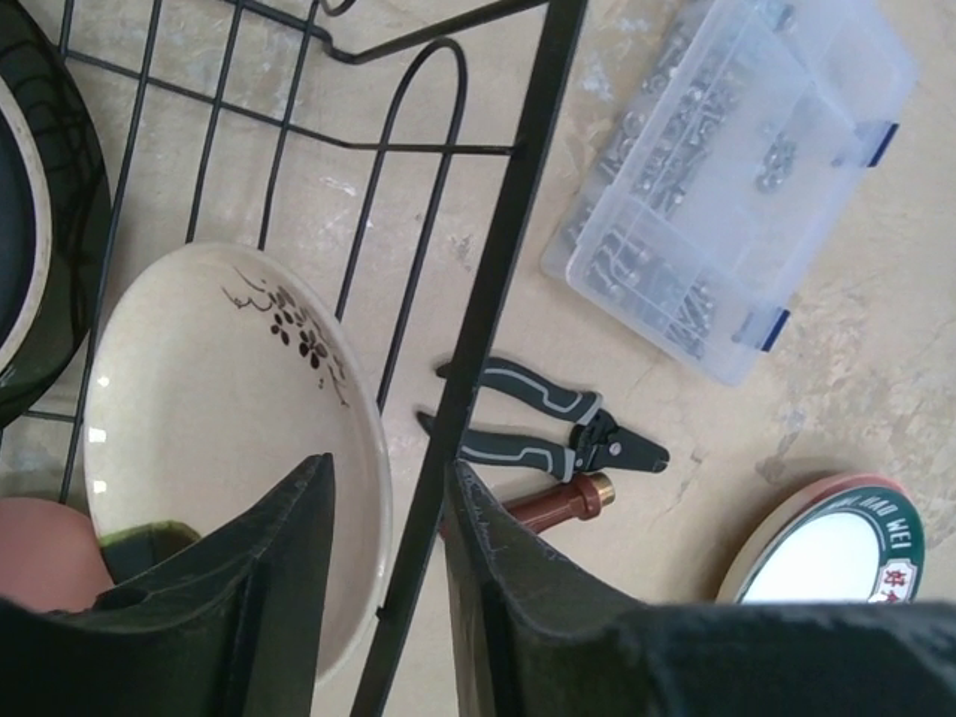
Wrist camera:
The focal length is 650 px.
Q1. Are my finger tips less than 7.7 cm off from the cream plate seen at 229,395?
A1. no

